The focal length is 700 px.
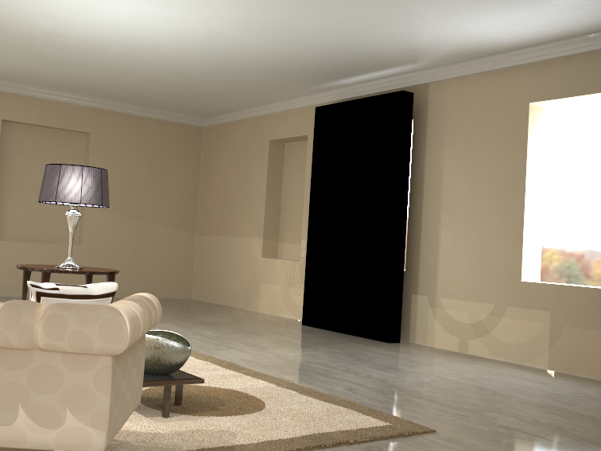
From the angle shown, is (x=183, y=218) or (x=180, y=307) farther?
(x=183, y=218)

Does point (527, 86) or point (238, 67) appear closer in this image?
point (527, 86)

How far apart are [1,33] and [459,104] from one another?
12.7ft

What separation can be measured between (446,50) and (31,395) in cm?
453

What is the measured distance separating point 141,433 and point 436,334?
373 cm

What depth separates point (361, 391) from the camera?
381 cm

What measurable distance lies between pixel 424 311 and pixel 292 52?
8.01 ft

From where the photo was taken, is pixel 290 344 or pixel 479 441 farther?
pixel 290 344

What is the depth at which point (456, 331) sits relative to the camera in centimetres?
577

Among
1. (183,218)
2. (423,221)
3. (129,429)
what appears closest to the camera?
(129,429)

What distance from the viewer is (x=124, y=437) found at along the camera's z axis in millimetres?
2530

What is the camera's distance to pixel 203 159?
359 inches

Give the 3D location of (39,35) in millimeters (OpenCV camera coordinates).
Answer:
(-2176, -1584, 5718)

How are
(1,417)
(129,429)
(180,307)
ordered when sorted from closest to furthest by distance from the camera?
(1,417), (129,429), (180,307)

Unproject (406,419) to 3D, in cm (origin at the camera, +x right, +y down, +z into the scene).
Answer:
(48, 88, 325)

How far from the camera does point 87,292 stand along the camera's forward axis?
2.05 meters

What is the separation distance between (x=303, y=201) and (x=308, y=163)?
56cm

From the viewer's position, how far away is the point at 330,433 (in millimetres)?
2839

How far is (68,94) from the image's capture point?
26.2ft

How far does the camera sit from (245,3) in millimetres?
4710

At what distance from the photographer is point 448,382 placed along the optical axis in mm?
4288

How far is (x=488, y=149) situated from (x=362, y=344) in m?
1.86

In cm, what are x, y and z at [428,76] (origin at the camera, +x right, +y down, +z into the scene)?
(110, -128, 611)
